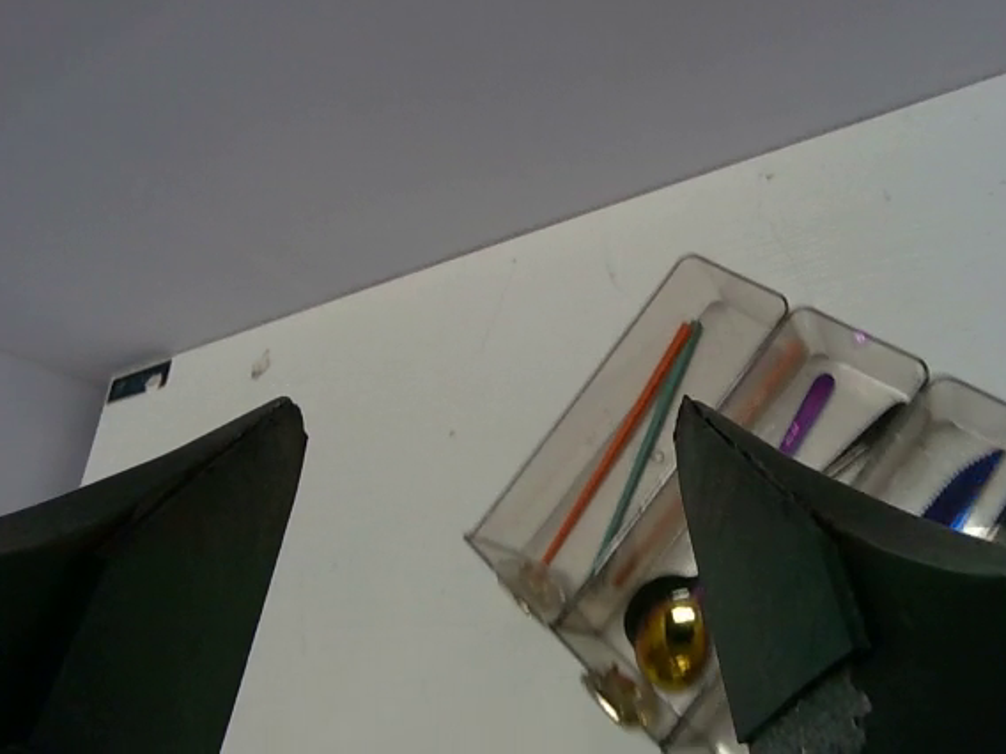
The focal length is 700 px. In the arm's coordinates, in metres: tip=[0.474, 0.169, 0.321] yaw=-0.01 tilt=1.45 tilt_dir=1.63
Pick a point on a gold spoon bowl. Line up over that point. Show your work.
Gold spoon bowl: at (672, 634)
Where the gripper would land: (786, 619)
Gap right in the picture ≈ -0.060 m
Gap up in the picture ≈ -0.005 m
Picture right, in the arm's axes = (cos(yaw), sin(yaw)) = (cos(-0.01), sin(-0.01)) = (1.000, -0.010)
Picture up, in the arm's axes = (-sin(yaw), cos(yaw)) = (0.010, 1.000)
Move = gap right × picture right + gap up × picture up = -0.060 × (1.000, -0.010) + (-0.005) × (0.010, 1.000) = (-0.060, -0.004) m
Goal = tip + move = (0.474, 0.169) + (-0.060, -0.004) = (0.414, 0.165) m
Length of the move = √((-0.060)² + (-0.004)²) = 0.060 m
Lined up before the move (within 0.02 m)? 0.060 ≥ 0.02, so no
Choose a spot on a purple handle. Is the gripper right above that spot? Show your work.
Purple handle: at (804, 411)
Where the gripper would land: (786, 619)
Gap right in the picture ≈ 0.034 m
Gap up in the picture ≈ 0.115 m
Picture right, in the arm's axes = (cos(yaw), sin(yaw)) = (cos(-0.01), sin(-0.01)) = (1.000, -0.010)
Picture up, in the arm's axes = (-sin(yaw), cos(yaw)) = (0.010, 1.000)
Move = gap right × picture right + gap up × picture up = 0.034 × (1.000, -0.010) + 0.115 × (0.010, 1.000) = (0.035, 0.115) m
Goal = tip + move = (0.474, 0.169) + (0.035, 0.115) = (0.509, 0.284) m
Length of the move = √(0.035² + 0.115²) = 0.120 m
Lined up (within 0.02 m)? 0.120 ≥ 0.02, so no
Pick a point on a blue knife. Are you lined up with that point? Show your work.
Blue knife: at (969, 485)
Where the gripper would land: (786, 619)
Gap right in the picture ≈ 0.104 m
Gap up in the picture ≈ 0.057 m
Picture right, in the arm's axes = (cos(yaw), sin(yaw)) = (cos(-0.01), sin(-0.01)) = (1.000, -0.010)
Picture up, in the arm's axes = (-sin(yaw), cos(yaw)) = (0.010, 1.000)
Move = gap right × picture right + gap up × picture up = 0.104 × (1.000, -0.010) + 0.057 × (0.010, 1.000) = (0.105, 0.056) m
Goal = tip + move = (0.474, 0.169) + (0.105, 0.056) = (0.579, 0.225) m
Length of the move = √(0.105² + 0.056²) = 0.119 m
Lined up (within 0.02 m)? 0.119 ≥ 0.02, so no
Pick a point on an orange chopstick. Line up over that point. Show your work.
Orange chopstick: at (622, 441)
Where the gripper would land: (786, 619)
Gap right in the picture ≈ -0.084 m
Gap up in the picture ≈ 0.120 m
Picture right, in the arm's axes = (cos(yaw), sin(yaw)) = (cos(-0.01), sin(-0.01)) = (1.000, -0.010)
Picture up, in the arm's axes = (-sin(yaw), cos(yaw)) = (0.010, 1.000)
Move = gap right × picture right + gap up × picture up = -0.084 × (1.000, -0.010) + 0.120 × (0.010, 1.000) = (-0.083, 0.121) m
Goal = tip + move = (0.474, 0.169) + (-0.083, 0.121) = (0.391, 0.290) m
Length of the move = √((-0.083)² + 0.121²) = 0.147 m
Lined up before the move (within 0.02 m)? 0.147 ≥ 0.02, so no
